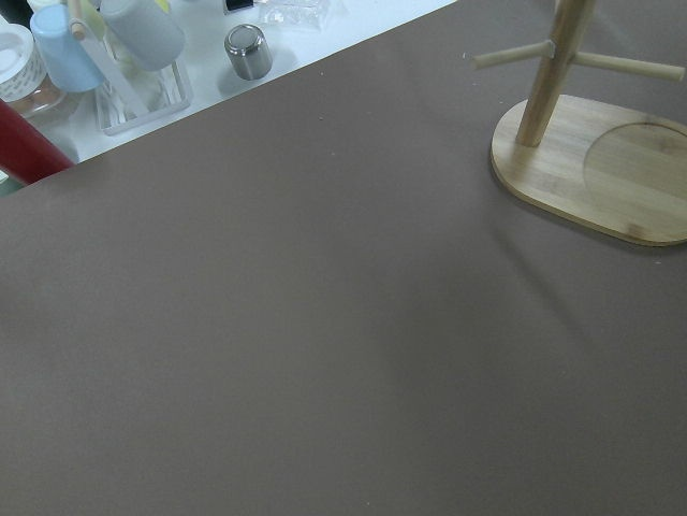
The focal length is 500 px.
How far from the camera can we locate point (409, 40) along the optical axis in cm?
58.1

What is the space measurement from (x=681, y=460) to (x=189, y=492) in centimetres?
40.1

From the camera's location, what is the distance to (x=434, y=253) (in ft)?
1.57

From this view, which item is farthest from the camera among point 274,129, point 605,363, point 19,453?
point 274,129

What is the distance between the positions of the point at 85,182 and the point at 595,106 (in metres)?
0.56

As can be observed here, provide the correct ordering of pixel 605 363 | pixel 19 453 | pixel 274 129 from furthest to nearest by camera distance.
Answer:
pixel 274 129
pixel 19 453
pixel 605 363

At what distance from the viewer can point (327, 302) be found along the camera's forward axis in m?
0.47

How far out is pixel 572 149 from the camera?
492 mm

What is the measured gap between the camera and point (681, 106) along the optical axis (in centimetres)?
50.3

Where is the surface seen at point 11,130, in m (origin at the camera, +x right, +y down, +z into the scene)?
(-0.372, -0.146, 0.555)

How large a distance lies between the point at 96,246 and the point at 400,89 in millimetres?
372

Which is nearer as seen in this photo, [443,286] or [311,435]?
[311,435]

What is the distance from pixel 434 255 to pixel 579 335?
14.5cm

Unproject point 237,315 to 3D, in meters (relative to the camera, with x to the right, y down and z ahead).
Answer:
(-0.102, 0.052, 0.481)

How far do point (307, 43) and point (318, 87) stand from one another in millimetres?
204

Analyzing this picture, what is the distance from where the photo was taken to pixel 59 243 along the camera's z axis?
0.54 metres

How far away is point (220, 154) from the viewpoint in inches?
21.84

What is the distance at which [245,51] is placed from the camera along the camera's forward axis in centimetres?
68.2

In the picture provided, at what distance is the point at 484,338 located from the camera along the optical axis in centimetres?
44.4

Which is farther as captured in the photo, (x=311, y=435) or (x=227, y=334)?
(x=227, y=334)

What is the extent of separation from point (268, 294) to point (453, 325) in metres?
0.18

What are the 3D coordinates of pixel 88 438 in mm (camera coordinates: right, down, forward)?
(-234, 162, 456)

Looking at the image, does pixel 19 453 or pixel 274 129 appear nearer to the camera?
pixel 19 453
